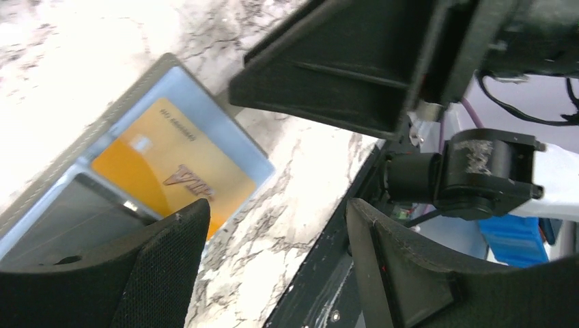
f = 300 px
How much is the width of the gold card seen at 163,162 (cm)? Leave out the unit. 5.4
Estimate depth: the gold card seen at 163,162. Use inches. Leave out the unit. 6.8
